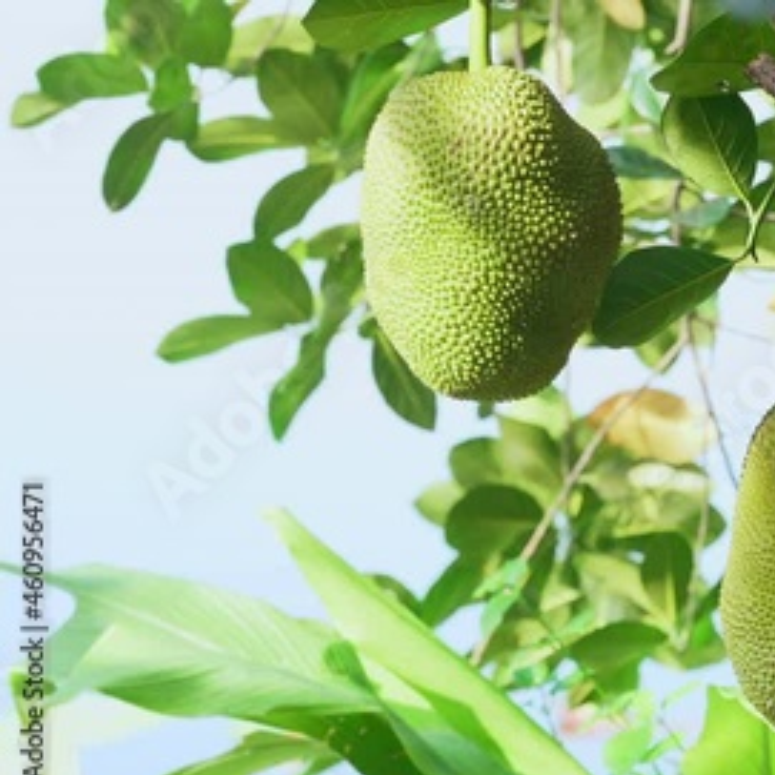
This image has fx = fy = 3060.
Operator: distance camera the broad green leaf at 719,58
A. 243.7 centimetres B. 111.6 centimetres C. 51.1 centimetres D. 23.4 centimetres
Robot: A
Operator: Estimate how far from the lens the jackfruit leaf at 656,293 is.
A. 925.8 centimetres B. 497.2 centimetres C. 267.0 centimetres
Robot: C
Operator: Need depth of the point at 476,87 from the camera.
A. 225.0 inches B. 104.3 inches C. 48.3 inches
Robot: B
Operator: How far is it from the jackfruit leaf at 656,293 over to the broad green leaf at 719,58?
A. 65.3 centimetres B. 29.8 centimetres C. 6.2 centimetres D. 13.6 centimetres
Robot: B
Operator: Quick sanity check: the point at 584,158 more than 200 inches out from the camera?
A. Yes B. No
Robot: B
